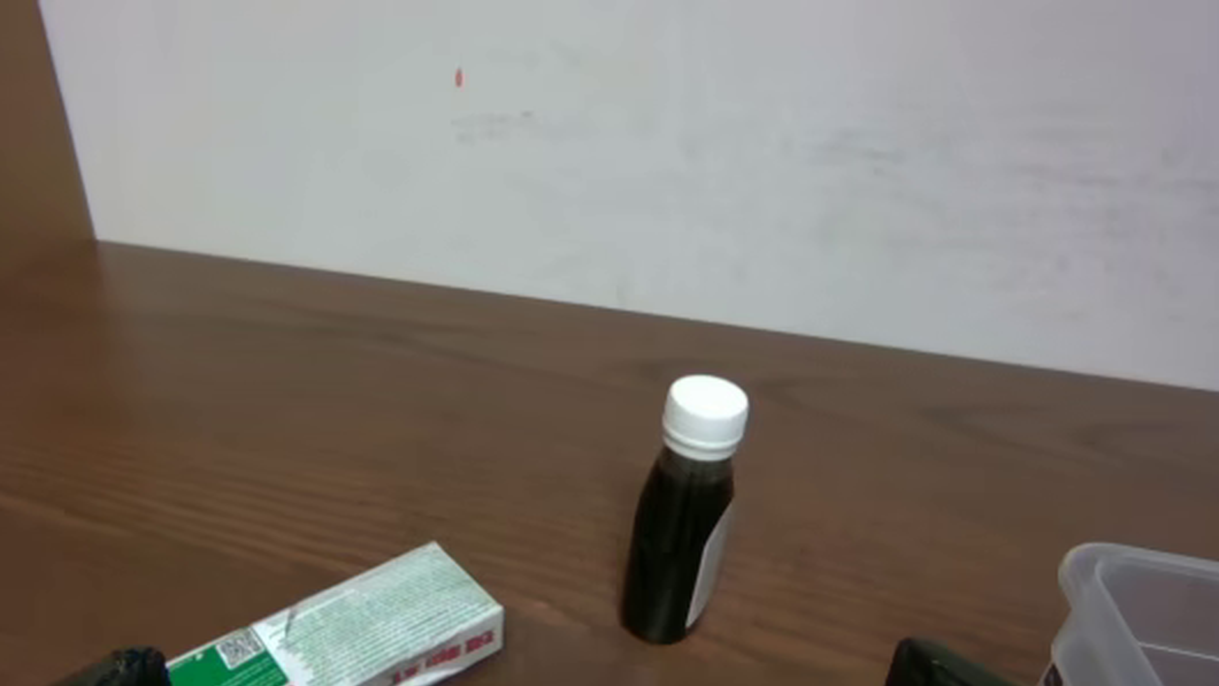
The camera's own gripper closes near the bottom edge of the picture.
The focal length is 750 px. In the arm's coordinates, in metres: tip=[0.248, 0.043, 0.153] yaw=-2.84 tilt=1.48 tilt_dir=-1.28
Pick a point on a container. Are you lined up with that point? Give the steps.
Container: at (1128, 654)
Where the gripper would land if it went straight down: below the picture
Offset right in the picture ~ 0.166 m
Offset up in the picture ~ 0.068 m
Picture right, in the arm's axes = (cos(yaw), sin(yaw)) = (cos(-2.84), sin(-2.84)) = (-0.955, -0.297)
Picture up, in the arm's axes = (-sin(yaw), cos(yaw)) = (0.297, -0.955)
Move = offset right * picture right + offset up * picture up = 0.166 * (-0.955, -0.297) + 0.068 * (0.297, -0.955) = (-0.138, -0.114) m
New position = tip + move = (0.248, 0.043) + (-0.138, -0.114) = (0.110, -0.071) m
Length of the move = sqrt((-0.138)**2 + (-0.114)**2) = 0.179 m
Lined up (within 0.02 m)? 0.179 >= 0.02, so no
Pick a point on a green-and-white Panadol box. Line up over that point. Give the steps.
Green-and-white Panadol box: at (293, 680)
Where the gripper would land if it went straight down: below the picture
Offset right in the picture ~ -0.065 m
Offset up in the picture ~ 0.108 m
Picture right, in the arm's axes = (cos(yaw), sin(yaw)) = (cos(-2.84), sin(-2.84)) = (-0.955, -0.297)
Picture up, in the arm's axes = (-sin(yaw), cos(yaw)) = (0.297, -0.955)
Move = offset right * picture right + offset up * picture up = -0.065 * (-0.955, -0.297) + 0.108 * (0.297, -0.955) = (0.094, -0.084) m
New position = tip + move = (0.248, 0.043) + (0.094, -0.084) = (0.342, -0.041) m
Length of the move = sqrt(0.094**2 + (-0.084)**2) = 0.126 m
Lined up already (within 0.02 m)? 0.126 >= 0.02, so no
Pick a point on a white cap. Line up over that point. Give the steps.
White cap: at (707, 401)
Where the gripper would land if it went straight down: below the picture
Offset right in the picture ~ 0.076 m
Offset up in the picture ~ 0.171 m
Picture right, in the arm's axes = (cos(yaw), sin(yaw)) = (cos(-2.84), sin(-2.84)) = (-0.955, -0.297)
Picture up, in the arm's axes = (-sin(yaw), cos(yaw)) = (0.297, -0.955)
Move = offset right * picture right + offset up * picture up = 0.076 * (-0.955, -0.297) + 0.171 * (0.297, -0.955) = (-0.022, -0.186) m
New position = tip + move = (0.248, 0.043) + (-0.022, -0.186) = (0.226, -0.143) m
Length of the move = sqrt((-0.022)**2 + (-0.186)**2) = 0.187 m
Lined up already (within 0.02 m)? 0.187 >= 0.02, so no
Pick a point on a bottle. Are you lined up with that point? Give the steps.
Bottle: at (681, 519)
Where the gripper would land if it went straight down: below the picture
Offset right in the picture ~ 0.073 m
Offset up in the picture ~ 0.162 m
Picture right, in the arm's axes = (cos(yaw), sin(yaw)) = (cos(-2.84), sin(-2.84)) = (-0.955, -0.297)
Picture up, in the arm's axes = (-sin(yaw), cos(yaw)) = (0.297, -0.955)
Move = offset right * picture right + offset up * picture up = 0.073 * (-0.955, -0.297) + 0.162 * (0.297, -0.955) = (-0.022, -0.176) m
New position = tip + move = (0.248, 0.043) + (-0.022, -0.176) = (0.226, -0.133) m
Length of the move = sqrt((-0.022)**2 + (-0.176)**2) = 0.177 m
Lined up (within 0.02 m)? 0.177 >= 0.02, so no
